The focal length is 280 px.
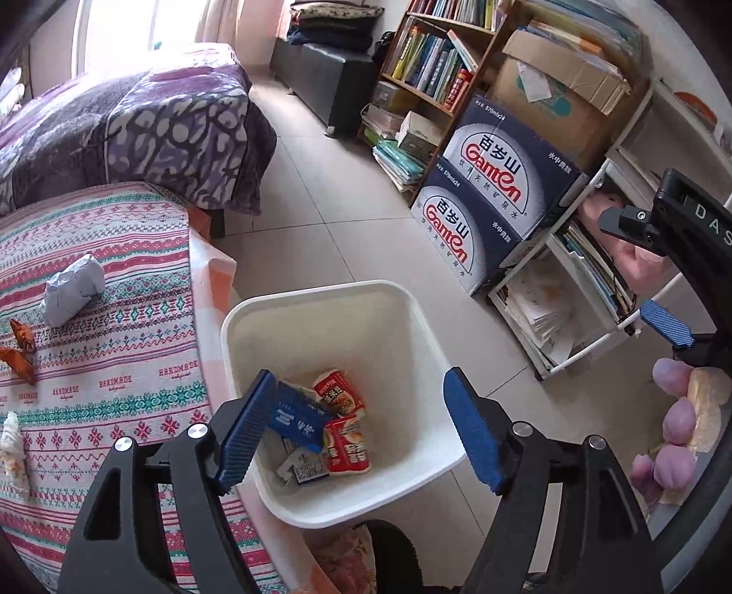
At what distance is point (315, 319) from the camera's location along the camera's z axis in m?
0.324

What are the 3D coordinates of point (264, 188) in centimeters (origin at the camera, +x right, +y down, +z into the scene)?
(-29.4, -34.8, 77.7)

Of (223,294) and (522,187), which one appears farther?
(522,187)

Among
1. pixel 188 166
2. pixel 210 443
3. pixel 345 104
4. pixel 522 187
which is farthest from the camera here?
pixel 345 104

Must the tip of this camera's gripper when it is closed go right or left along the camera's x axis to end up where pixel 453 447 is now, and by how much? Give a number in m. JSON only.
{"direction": "right", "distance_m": 0.100}

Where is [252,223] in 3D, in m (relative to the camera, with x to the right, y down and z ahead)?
(-0.284, -0.208, 0.684)

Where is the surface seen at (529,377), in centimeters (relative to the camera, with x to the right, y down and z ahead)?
(47.4, 20.9, 67.1)

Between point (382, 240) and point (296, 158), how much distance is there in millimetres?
477

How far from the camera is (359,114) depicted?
1.014m

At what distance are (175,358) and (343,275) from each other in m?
0.494

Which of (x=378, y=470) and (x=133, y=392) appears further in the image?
(x=378, y=470)

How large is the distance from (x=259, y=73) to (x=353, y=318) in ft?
7.902

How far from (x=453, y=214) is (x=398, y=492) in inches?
28.60

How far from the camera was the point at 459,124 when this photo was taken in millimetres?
643

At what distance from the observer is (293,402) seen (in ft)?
1.283

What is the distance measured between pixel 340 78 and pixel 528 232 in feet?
2.926

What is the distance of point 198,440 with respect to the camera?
0.210 ft

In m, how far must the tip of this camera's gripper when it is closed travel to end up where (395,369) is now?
0.257

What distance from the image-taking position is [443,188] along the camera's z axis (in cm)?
75.6

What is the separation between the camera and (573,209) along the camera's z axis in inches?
18.89

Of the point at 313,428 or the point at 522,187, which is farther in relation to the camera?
the point at 522,187

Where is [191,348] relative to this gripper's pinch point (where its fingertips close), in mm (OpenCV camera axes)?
(-152, 6, 88)

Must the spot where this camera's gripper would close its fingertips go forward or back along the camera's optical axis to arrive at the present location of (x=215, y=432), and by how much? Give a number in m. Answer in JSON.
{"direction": "back", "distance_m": 0.059}

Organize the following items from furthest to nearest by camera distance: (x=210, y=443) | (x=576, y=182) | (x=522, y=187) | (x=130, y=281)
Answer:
1. (x=522, y=187)
2. (x=576, y=182)
3. (x=130, y=281)
4. (x=210, y=443)

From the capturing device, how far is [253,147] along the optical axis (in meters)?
0.457

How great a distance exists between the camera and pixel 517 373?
26.24 inches

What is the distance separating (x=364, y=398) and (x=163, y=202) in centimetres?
45.8
